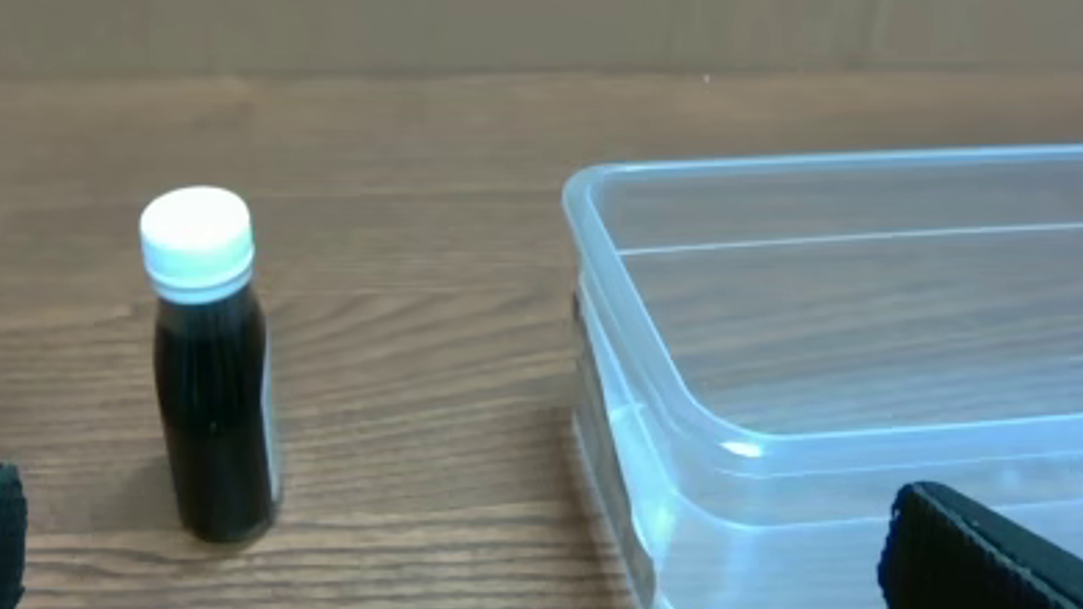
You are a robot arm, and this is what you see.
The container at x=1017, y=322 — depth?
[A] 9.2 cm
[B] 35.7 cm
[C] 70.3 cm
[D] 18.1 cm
[B]
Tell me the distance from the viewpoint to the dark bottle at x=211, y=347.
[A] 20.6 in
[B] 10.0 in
[B]
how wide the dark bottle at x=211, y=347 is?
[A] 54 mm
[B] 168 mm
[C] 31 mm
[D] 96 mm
[C]
